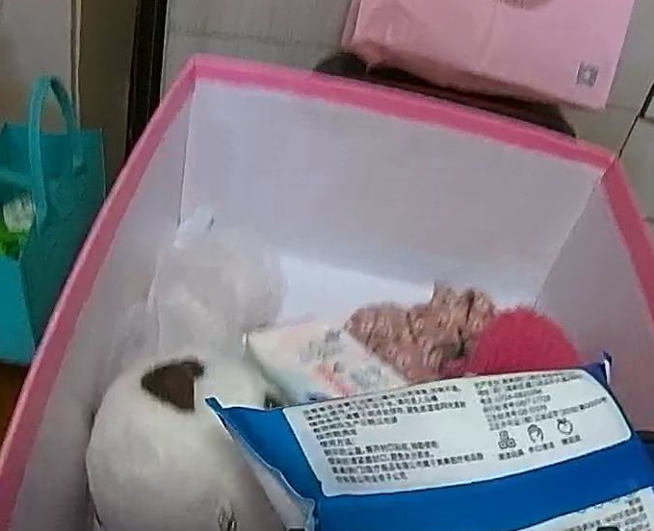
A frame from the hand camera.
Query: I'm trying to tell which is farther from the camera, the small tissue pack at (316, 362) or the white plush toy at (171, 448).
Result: The small tissue pack.
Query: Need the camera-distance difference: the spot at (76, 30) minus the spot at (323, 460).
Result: ~88.2 cm.
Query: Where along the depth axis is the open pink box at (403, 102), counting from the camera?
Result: ~31.4 cm.
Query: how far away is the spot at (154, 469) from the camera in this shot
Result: ~20.3 cm.
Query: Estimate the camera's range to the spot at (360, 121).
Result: ~32.0 cm.
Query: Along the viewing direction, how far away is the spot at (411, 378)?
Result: ~29.6 cm.
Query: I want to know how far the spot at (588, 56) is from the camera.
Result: ~78.6 cm.
